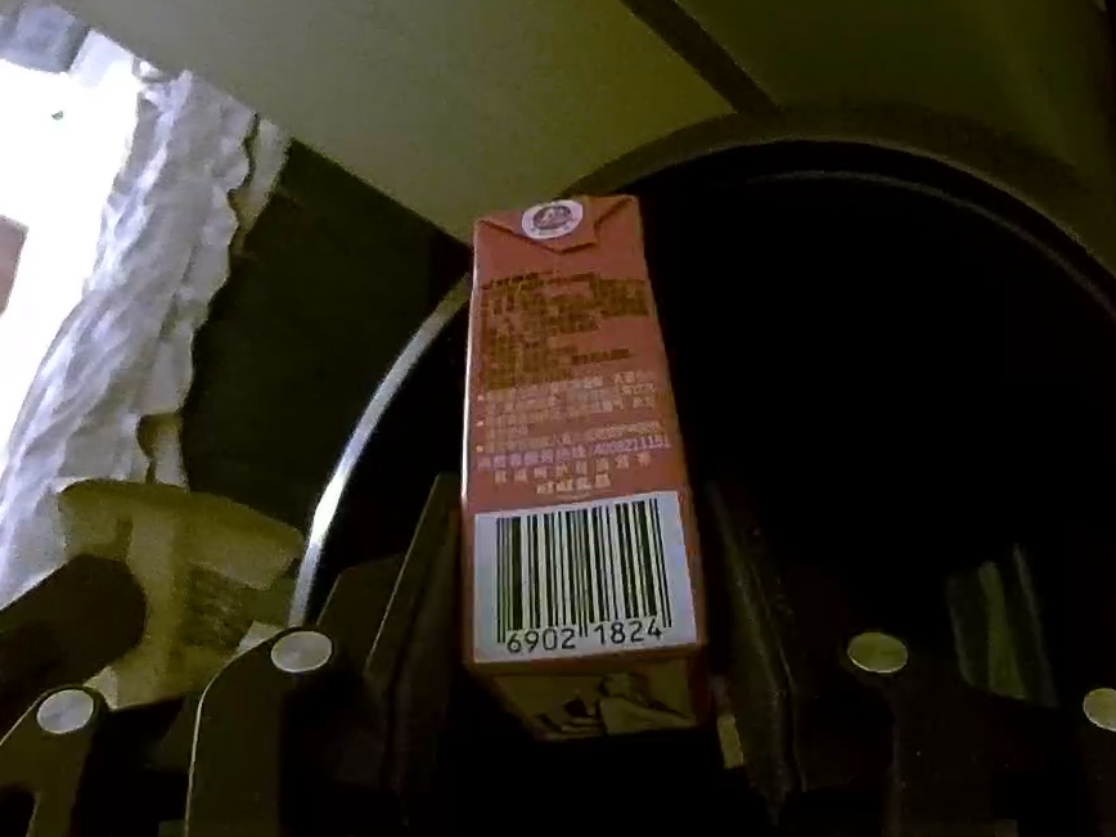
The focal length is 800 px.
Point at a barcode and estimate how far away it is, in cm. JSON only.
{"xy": [585, 579], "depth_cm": 10.1}
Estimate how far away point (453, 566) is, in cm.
10.5
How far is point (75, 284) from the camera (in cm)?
157.5
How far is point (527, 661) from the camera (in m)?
0.094
